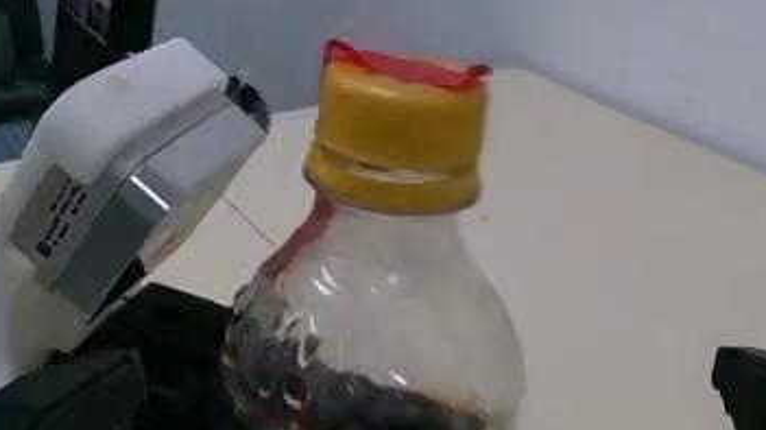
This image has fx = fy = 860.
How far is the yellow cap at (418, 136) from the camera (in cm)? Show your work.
Real size ≈ 2.6 cm
Opposite edges: (318, 120), (480, 147)
Size in the image = √((480 - 318)² + (147 - 120)²) = 164 px
Distance from the camera = focal length · real size / size in the image = 860 · 2.6 / 164 = 13.6 cm
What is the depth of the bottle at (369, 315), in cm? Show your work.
Real size ≈ 5.2 cm
Opposite edges: (244, 294), (517, 341)
Size in the image = √((517 - 244)² + (341 - 294)²) = 277 px
Distance from the camera = focal length · real size / size in the image = 860 · 5.2 / 277 = 16.1 cm
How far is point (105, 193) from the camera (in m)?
0.138
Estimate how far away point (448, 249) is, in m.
0.149
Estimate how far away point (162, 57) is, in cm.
15.2
